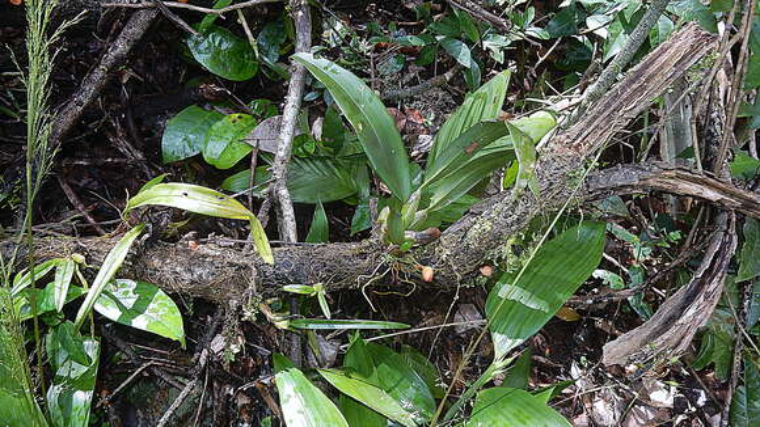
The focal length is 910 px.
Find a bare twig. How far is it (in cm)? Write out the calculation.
Pixel: (101, 72)
Opposite edges: (50, 139), (151, 9)
Apparent span = √((151 − 50)² + (139 − 9)²) = 165 px
Real span ≈ 23.0 cm
Distance = focal length × real span ÷ apparent span = 910 × 23.0 ÷ 165 = 126.8 cm
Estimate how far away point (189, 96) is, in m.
1.366
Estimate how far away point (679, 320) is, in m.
1.184
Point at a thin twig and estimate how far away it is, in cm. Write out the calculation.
Pixel: (421, 85)
Opposite edges: (383, 100), (463, 67)
Apparent span = √((463 − 383)² + (100 − 67)²) = 87 px
Real span ≈ 13.2 cm
Distance = focal length × real span ÷ apparent span = 910 × 13.2 ÷ 87 = 138.1 cm
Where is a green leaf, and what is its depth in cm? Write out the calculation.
Pixel: (366, 122)
Opposite edges: (309, 54), (410, 193)
Apparent span = √((410 − 309)² + (193 − 54)²) = 172 px
Real span ≈ 20.8 cm
Distance = focal length × real span ÷ apparent span = 910 × 20.8 ÷ 172 = 110.0 cm
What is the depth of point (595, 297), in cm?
133.4
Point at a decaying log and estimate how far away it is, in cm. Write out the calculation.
Pixel: (680, 307)
Opposite edges: (625, 364), (735, 218)
Apparent span = √((735 − 625)² + (364 − 218)²) = 183 px
Real span ≈ 23.8 cm
Distance = focal length × real span ÷ apparent span = 910 × 23.8 ÷ 183 = 118.3 cm
